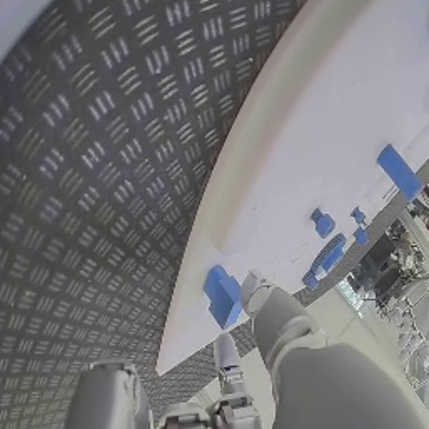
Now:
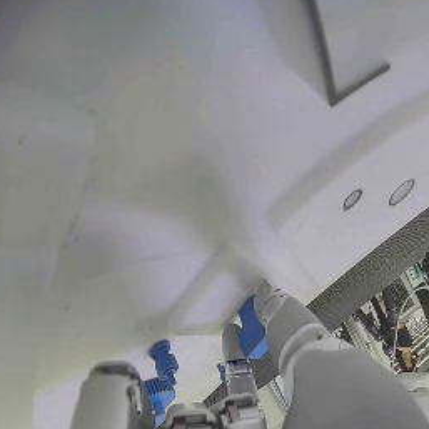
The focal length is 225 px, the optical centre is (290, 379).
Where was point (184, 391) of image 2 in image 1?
hidden
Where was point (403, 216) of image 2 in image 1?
out of view
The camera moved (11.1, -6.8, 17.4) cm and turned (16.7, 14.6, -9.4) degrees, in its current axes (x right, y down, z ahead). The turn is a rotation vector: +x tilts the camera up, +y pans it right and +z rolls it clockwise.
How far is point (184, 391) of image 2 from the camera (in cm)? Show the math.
In image 1: hidden, so can't triangulate
Estimated depth ≈ 23.2 cm
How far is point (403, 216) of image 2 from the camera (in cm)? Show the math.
In image 1: out of view, so can't triangulate
Estimated depth ≈ 17.0 cm
